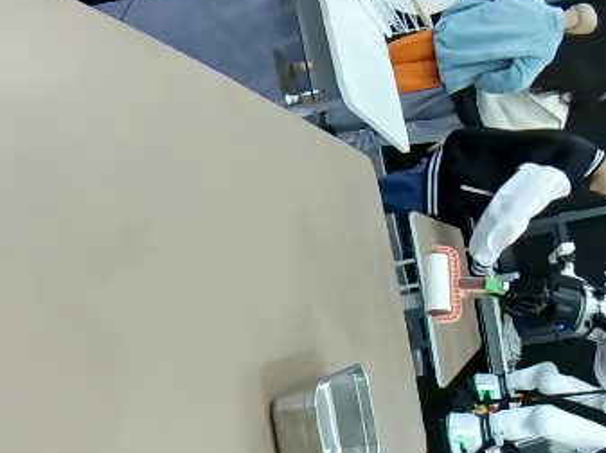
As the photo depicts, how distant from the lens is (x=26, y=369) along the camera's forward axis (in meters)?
0.357

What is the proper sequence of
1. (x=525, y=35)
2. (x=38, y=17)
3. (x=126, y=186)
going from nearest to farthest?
1. (x=38, y=17)
2. (x=126, y=186)
3. (x=525, y=35)

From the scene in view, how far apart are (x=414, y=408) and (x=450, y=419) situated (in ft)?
3.359

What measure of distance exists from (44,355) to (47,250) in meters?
0.069

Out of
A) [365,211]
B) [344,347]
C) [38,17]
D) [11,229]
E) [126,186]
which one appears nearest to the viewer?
[11,229]

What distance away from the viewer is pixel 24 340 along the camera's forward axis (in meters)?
0.363

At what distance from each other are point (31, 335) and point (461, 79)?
10.850 ft

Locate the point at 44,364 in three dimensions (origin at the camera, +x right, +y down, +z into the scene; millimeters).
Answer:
(-160, 82, 374)

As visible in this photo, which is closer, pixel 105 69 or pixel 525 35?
pixel 105 69

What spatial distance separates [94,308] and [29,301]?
62 mm

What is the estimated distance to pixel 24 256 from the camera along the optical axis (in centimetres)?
38.1

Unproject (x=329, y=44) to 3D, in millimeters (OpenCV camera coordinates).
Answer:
(57, -382, 1329)

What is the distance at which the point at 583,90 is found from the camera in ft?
11.672

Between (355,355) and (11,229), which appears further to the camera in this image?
(355,355)

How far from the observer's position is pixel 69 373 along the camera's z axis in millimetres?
392

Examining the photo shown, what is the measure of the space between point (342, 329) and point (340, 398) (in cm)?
18.2

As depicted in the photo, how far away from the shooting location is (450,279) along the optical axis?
1.096 metres

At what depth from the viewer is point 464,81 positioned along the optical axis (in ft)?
11.189

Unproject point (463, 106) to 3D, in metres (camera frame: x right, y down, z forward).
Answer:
(0.910, -0.696, 3.635)

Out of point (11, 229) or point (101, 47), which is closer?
point (11, 229)

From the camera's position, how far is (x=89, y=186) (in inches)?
17.99

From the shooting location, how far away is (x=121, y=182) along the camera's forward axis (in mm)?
497

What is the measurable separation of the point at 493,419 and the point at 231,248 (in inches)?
68.83
